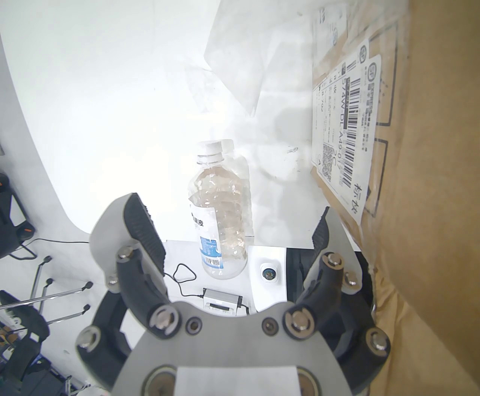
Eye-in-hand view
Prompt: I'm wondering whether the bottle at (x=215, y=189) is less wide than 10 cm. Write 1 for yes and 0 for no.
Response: 1

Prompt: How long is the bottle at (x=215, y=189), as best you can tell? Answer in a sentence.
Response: The true length of the bottle at (x=215, y=189), not its pixel size, is 17.6 cm.

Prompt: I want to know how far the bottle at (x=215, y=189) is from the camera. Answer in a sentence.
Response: The distance between the lens and the bottle at (x=215, y=189) is 21.8 cm.

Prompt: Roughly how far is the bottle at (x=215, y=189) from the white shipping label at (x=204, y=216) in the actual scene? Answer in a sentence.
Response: A string stretched from the bottle at (x=215, y=189) to the white shipping label at (x=204, y=216) would measure 3.6 cm.

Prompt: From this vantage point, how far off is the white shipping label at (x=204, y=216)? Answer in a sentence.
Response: The z-distance from the camera to the white shipping label at (x=204, y=216) is 20.6 cm.

